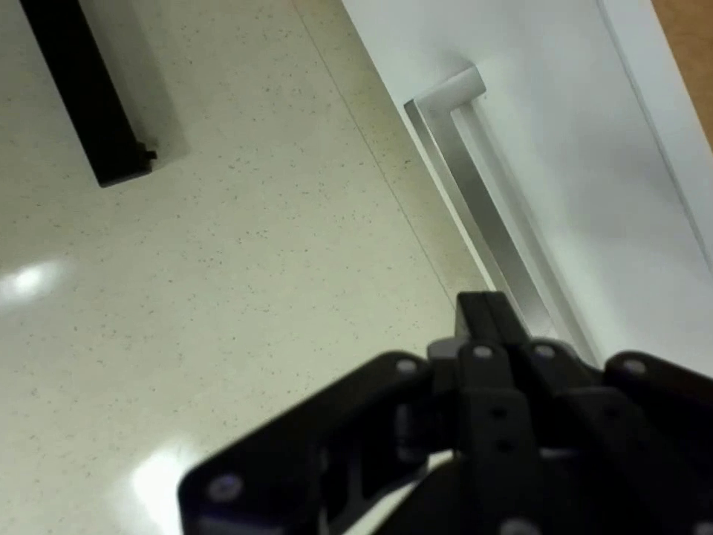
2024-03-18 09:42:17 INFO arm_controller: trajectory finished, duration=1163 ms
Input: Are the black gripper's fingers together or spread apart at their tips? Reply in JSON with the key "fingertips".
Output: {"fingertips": "together"}
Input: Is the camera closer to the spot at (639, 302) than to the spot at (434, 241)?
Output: yes
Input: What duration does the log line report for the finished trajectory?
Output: The log line reports a duration of 1163 ms.
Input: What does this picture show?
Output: A black robotic gripper is near a silver handle on a white surface, above a pale speckled floor with a black bar at the upper left.
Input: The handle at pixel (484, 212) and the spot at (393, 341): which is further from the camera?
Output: spot at (393, 341)
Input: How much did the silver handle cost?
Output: Can't tell from the photo.
